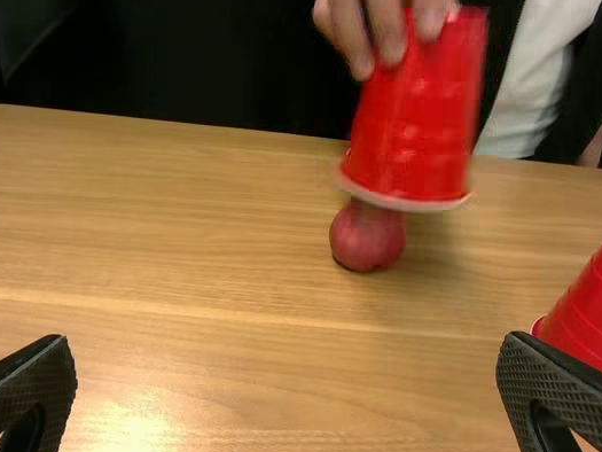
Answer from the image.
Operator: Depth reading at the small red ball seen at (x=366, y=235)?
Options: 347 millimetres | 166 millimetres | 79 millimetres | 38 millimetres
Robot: 347 millimetres
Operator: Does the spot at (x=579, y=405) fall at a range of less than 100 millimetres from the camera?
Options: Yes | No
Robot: Yes
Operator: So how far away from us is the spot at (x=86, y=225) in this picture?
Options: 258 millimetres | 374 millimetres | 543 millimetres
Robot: 374 millimetres
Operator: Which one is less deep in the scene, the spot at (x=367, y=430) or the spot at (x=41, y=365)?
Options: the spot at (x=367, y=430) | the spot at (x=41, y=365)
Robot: the spot at (x=41, y=365)
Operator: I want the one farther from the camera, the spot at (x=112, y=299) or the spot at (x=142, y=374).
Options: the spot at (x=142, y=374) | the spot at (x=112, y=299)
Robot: the spot at (x=112, y=299)
